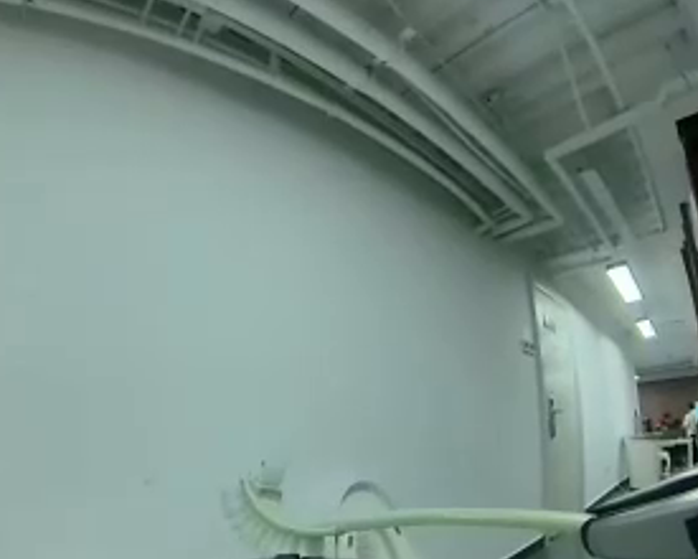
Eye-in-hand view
The range from the camera to the surface at 44,67 is 3 feet.
Of the surface at 260,67 and the surface at 539,445, the lower depth value goes to the surface at 260,67.
The camera depth at the surface at 475,235 is 9 feet.
Of the surface at 587,92 and the surface at 128,82, the one nearer the lens is the surface at 128,82.
The distance between the lens and the surface at 260,260 is 4 feet.
The direct distance between the surface at 475,235 and the surface at 44,67 works out to 8 feet.
